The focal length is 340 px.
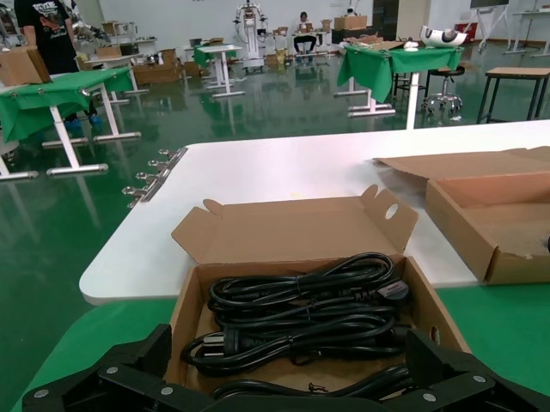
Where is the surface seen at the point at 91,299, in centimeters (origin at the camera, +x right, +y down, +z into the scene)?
(-22.9, 12.2, 42.3)

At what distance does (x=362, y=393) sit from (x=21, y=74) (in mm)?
3609

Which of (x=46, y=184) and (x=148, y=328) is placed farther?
(x=46, y=184)

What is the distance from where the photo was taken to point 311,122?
3770mm

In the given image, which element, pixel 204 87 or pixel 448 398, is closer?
pixel 448 398

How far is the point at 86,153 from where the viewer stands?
3519 mm

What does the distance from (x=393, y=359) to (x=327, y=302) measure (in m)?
0.078

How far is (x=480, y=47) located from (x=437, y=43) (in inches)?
162.12

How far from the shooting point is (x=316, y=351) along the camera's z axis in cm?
31.1

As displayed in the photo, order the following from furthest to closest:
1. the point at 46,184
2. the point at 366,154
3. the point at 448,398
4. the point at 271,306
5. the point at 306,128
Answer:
the point at 306,128 → the point at 46,184 → the point at 366,154 → the point at 271,306 → the point at 448,398

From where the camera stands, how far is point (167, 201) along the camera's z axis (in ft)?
2.111

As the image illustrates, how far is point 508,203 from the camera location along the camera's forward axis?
1.701ft

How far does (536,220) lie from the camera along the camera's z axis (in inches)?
18.61

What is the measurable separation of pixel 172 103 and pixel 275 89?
1.636 metres

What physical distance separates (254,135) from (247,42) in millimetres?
3571

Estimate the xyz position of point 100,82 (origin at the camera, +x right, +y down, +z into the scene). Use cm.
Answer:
(-158.2, -111.7, 308.0)

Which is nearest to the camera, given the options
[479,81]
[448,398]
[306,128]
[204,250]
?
[448,398]

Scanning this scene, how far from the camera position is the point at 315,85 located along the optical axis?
17.661ft

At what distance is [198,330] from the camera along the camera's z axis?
36.0cm

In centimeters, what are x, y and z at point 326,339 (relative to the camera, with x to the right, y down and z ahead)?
(5.0, 12.4, 30.8)

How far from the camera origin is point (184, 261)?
47.1cm

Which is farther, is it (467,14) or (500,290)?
(467,14)

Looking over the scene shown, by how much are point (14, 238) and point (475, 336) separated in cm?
258.6
